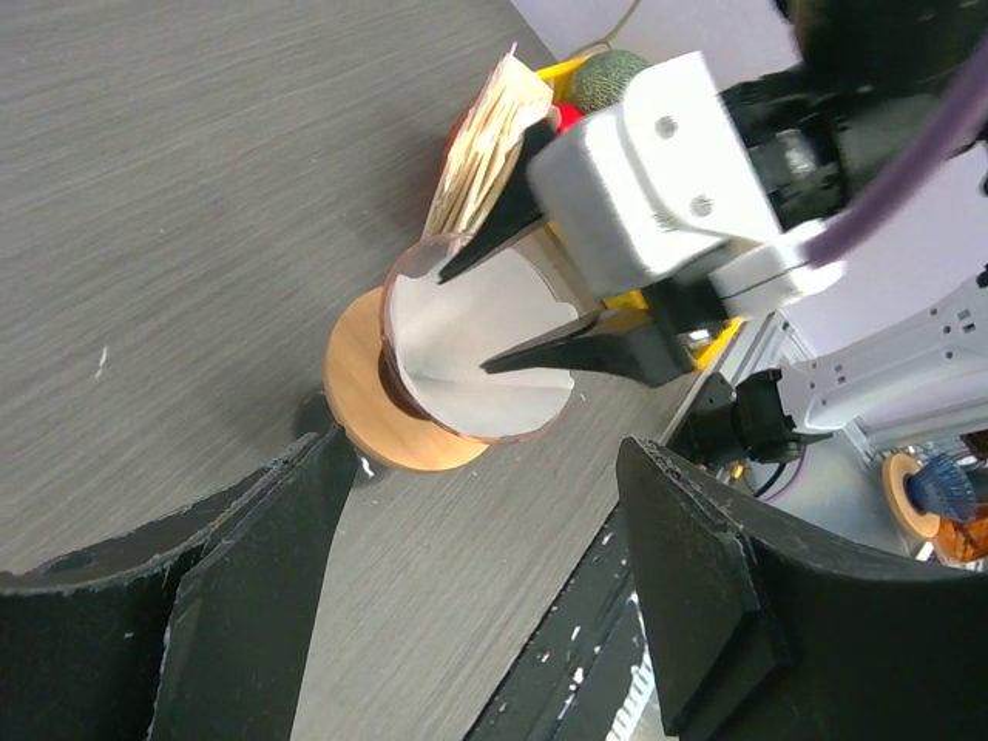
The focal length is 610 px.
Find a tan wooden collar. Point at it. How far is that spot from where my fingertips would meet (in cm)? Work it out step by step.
Where the fingertips would meet: at (481, 448), depth ≈ 14.9 cm
Tan wooden collar: at (369, 411), depth ≈ 34.1 cm
Ahead = object depth - fingertip depth = 34.1 - 14.9 = 19.2 cm
Right of the fingertips ≈ -6.7 cm
Down from the fingertips ≈ 0.3 cm
Total distance = √(ahead² + right² + down²) = √(19.2² + (-6.7)² + 0.3²) = 20.3 cm
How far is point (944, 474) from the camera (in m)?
0.85
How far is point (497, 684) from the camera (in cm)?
47.6
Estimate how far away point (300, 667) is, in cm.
11.8
